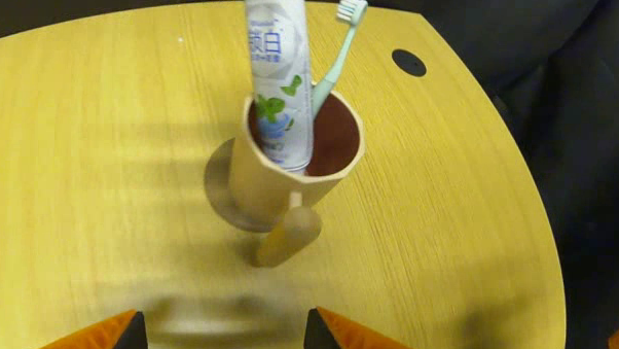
**Question:** depth check: the surface at (x=347, y=293) vs the surface at (x=168, y=277), which is farther
**Answer:** the surface at (x=347, y=293)

**Question:** Which is nearest the camera out of the surface at (x=81, y=154) and the surface at (x=26, y=287)?
**Answer:** the surface at (x=26, y=287)

**Question:** Can you measure the surface at (x=248, y=248) to the surface at (x=167, y=305)? Use inches.
**Answer:** 2.6 inches

**Question:** Could you estimate how far the surface at (x=167, y=305) is from the camera? Use inches.
**Answer:** 6.6 inches

**Question:** What's the camera depth reading for the surface at (x=248, y=248)? Use inches.
**Answer:** 8.0 inches

**Question:** Looking at this photo, what's the depth of the surface at (x=70, y=240)? Use inches.
**Answer:** 6.2 inches

**Question:** How far is it from the surface at (x=168, y=277) over to the surface at (x=81, y=154)? Use inches.
**Answer:** 4.4 inches

